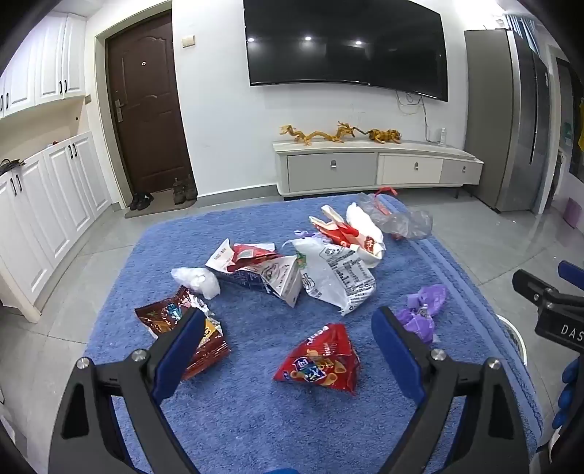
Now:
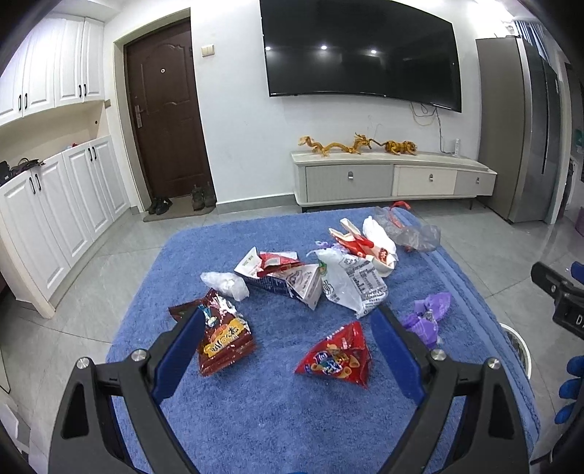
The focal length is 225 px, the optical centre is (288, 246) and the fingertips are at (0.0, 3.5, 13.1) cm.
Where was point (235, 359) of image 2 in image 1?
[208, 364]
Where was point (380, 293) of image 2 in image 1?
[367, 287]
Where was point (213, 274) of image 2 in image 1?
[184, 269]
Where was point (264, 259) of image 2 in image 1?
[236, 251]
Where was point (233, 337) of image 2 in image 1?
[204, 339]
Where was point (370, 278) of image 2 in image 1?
[355, 269]
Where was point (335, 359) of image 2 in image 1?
[318, 365]
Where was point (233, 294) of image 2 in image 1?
[203, 292]
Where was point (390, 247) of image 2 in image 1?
[376, 235]
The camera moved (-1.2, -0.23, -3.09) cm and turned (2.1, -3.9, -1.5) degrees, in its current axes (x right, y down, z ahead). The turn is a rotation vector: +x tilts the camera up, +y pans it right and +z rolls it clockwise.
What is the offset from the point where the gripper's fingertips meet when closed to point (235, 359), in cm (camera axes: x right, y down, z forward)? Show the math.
In image 1: (208, 364)
Lens distortion: too large to triangulate
Depth by eye ≈ 21.5 cm
Right of the camera ≈ -5.6 cm
Down from the camera ≈ 12.1 cm
Offset = (right, down, depth) - fingertips = (-5.6, 12.1, 21.5) - (0.0, 3.5, 13.1) = (-5.6, 8.6, 8.4) cm
Would closing now pinch that exact spot? no
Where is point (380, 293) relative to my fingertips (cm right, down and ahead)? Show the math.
In image 1: (367, 287)
Lens distortion: small
Corrected for the turn = (367, 287) rotated by (-2.1, 3.9, 1.5) degrees = (384, 299)
Parallax in y = 299 - 293 = 6 px, too small to triangulate
Depth by eye ≈ 26.3 cm
Right of the camera ≈ 11.6 cm
Down from the camera ≈ 6.0 cm
Offset = (right, down, depth) - fingertips = (11.6, 6.0, 26.3) - (0.0, 3.5, 13.1) = (11.6, 2.5, 13.2) cm
Would closing now pinch that exact spot? no
